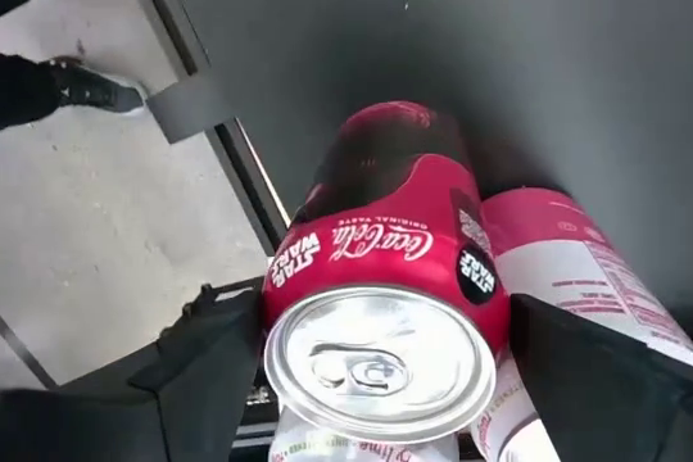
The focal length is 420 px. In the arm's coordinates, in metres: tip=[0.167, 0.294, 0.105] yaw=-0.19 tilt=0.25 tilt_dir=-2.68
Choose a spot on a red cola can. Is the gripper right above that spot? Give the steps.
Red cola can: pixel (379, 295)
Spot straight below the gripper: (387, 304)
Offset right in the image ≈ 0.000 m
Offset up in the image ≈ 0.017 m
Image right, in the arm's axes = (cos(yaw), sin(yaw)) = (cos(-0.19), sin(-0.19)) = (0.982, -0.189)
Image up, in the arm's axes = (-sin(yaw), cos(yaw)) = (0.189, 0.982)
Move = offset right · image right + offset up · image up = 0.000 · (0.982, -0.189) + 0.017 · (0.189, 0.982) = (0.003, 0.017) m
Goal = tip + move = (0.167, 0.294) + (0.003, 0.017) = (0.170, 0.311) m
Distance to move = √(0.003² + 0.017²) = 0.017 m
Lined up (within 0.02 m)? 0.017 < 0.02, so yes
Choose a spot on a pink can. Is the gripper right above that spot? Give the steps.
Pink can: pixel (585, 289)
Spot straight below the gripper: (387, 304)
Offset right in the image ≈ 0.056 m
Offset up in the image ≈ -0.005 m (measured in the arm's xy plane; from this camera angle, the point appears above the landing spot)
Image right, in the arm's axes = (cos(yaw), sin(yaw)) = (cos(-0.19), sin(-0.19)) = (0.982, -0.189)
Image up, in the arm's axes = (-sin(yaw), cos(yaw)) = (0.189, 0.982)
Move = offset right · image right + offset up · image up = 0.056 · (0.982, -0.189) + (-0.005) · (0.189, 0.982) = (0.054, -0.015) m
Goal = tip + move = (0.167, 0.294) + (0.054, -0.015) = (0.221, 0.279) m
Distance to move = √(0.054² + (-0.015)²) = 0.056 m
Lined up (within 0.02 m)? 0.056 ≥ 0.02, so no
